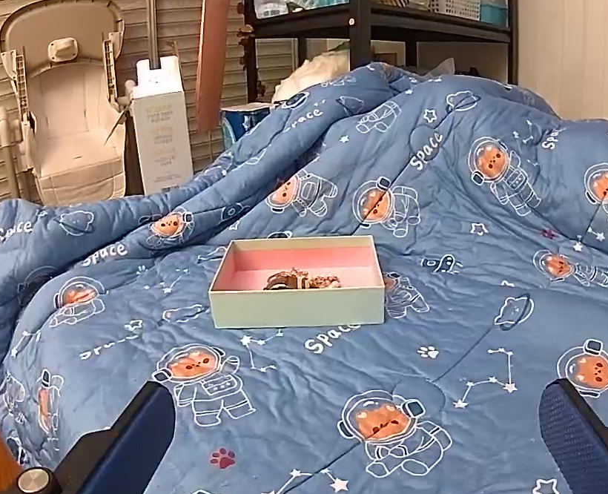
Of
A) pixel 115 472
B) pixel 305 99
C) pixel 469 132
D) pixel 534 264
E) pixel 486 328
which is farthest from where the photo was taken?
pixel 305 99

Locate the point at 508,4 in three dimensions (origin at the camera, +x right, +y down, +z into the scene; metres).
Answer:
(0.694, -0.861, 1.324)

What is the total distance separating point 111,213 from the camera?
671 mm

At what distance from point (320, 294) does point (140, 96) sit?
63.9 centimetres

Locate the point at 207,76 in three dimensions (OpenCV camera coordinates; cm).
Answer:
(-25.4, -43.1, 109.3)

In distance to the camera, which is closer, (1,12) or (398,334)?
(398,334)

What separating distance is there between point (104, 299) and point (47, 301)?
8.8 centimetres

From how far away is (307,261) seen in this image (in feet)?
2.110

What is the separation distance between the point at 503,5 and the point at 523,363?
140.3 centimetres

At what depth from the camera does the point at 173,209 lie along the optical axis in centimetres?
73.7

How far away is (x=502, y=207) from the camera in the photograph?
2.138 feet

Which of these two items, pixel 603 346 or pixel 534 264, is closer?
pixel 603 346

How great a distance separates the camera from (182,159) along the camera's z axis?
956 mm

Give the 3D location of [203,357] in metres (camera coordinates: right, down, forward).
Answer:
(-0.107, 0.115, 0.465)

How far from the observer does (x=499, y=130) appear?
656mm

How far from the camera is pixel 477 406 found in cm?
37.4

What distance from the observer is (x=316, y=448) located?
1.128 feet

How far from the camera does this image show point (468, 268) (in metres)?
0.614

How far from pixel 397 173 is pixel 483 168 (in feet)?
0.443

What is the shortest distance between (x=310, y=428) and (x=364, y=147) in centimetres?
45.6

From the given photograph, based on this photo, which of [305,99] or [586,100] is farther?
[586,100]

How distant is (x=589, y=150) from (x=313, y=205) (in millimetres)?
451

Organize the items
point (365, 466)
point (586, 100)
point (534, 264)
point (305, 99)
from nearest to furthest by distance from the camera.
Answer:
point (365, 466), point (534, 264), point (305, 99), point (586, 100)
